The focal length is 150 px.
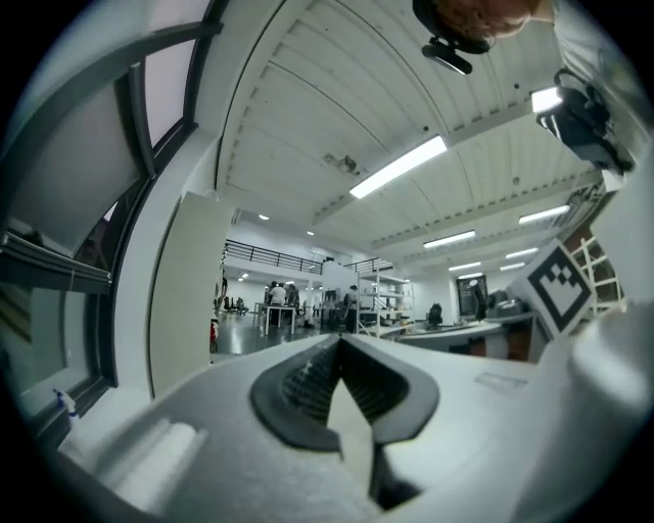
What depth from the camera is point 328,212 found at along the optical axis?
8.572 ft

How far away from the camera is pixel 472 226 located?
8.516 ft

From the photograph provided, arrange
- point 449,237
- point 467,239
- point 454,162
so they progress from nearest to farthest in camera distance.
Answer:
point 454,162 → point 449,237 → point 467,239

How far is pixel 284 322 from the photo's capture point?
4524 mm

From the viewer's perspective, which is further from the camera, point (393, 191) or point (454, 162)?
point (393, 191)

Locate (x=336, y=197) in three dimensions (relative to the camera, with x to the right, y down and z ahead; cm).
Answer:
(7.8, -97.0, 236.5)

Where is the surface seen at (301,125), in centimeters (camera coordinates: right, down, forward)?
(-30.4, -134.7, 124.7)

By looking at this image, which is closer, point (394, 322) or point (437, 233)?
point (437, 233)

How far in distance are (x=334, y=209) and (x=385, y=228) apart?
136.1 cm

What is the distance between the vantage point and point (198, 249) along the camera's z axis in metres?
0.83

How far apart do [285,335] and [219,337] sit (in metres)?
1.49

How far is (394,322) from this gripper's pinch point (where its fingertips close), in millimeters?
4312

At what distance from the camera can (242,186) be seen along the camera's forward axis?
208.9cm

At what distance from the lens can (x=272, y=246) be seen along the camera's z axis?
5611mm

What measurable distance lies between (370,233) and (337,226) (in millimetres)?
825

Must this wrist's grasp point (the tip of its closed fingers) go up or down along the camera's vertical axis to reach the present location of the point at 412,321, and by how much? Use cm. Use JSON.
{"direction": "down", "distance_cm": 170.4}

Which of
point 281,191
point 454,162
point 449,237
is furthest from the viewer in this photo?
point 449,237

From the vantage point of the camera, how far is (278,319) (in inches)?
170.99

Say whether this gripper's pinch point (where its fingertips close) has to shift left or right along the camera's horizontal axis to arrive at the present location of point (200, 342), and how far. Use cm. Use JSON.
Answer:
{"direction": "left", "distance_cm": 83.7}

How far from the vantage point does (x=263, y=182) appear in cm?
204.1

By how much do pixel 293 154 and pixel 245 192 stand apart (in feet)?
3.74

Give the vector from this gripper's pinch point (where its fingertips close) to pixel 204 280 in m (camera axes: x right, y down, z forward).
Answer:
(-0.837, 0.096, 0.714)

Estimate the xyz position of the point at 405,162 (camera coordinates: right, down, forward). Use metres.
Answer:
(0.701, -0.909, 1.244)

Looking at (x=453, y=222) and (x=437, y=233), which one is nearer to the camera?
(x=453, y=222)

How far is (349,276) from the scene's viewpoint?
547.9 centimetres

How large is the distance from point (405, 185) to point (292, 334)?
3896 mm

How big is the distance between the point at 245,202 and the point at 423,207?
3.04 m
